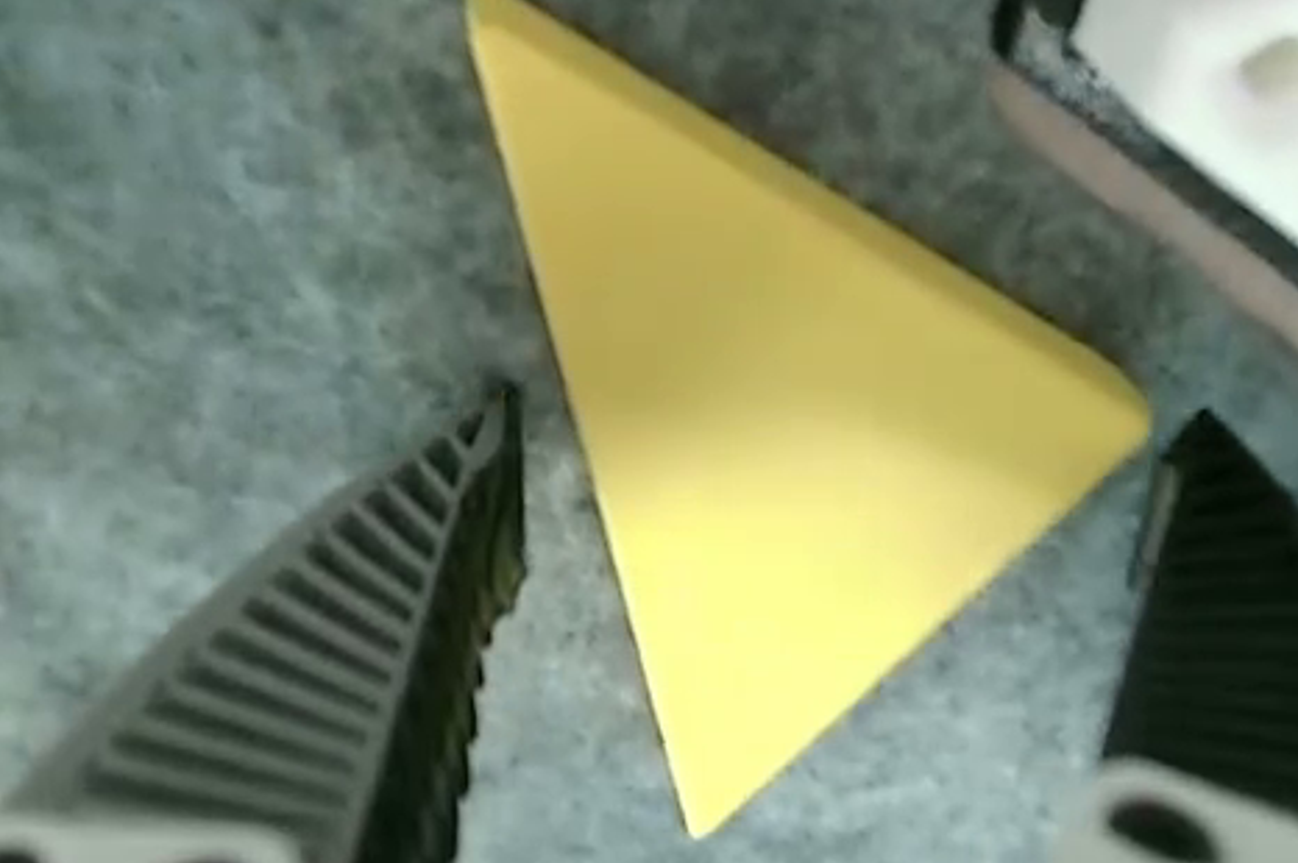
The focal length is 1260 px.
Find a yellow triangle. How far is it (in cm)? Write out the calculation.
Location: (798, 407)
Opposite edges: (573, 414), (1003, 295)
Span in pixels = √((1003 − 573)² + (414 − 295)²) = 446 px
Real span ≈ 4.0 cm
Distance from the camera = focal length × real span ÷ span in pixels = 1260 × 4.0 ÷ 446 = 11.3 cm
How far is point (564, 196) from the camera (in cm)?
10.5
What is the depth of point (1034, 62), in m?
0.101
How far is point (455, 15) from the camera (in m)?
0.103
